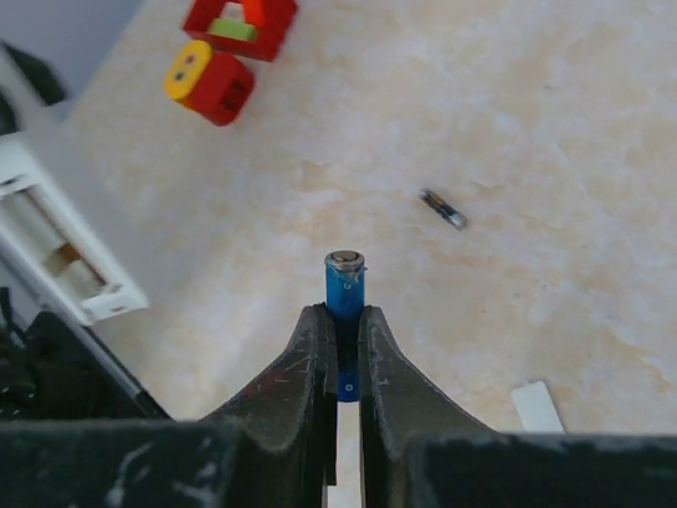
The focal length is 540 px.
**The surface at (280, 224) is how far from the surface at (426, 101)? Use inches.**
Straight line: 6.4in.

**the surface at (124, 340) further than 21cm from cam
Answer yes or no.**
Yes

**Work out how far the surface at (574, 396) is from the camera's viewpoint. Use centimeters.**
Roughly 34.9cm from the viewpoint.

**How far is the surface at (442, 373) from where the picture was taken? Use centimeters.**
About 38.8cm from the camera.

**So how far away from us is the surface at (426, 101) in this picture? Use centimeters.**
Depth: 44.2cm.

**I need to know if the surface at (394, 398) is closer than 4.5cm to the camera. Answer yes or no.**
No

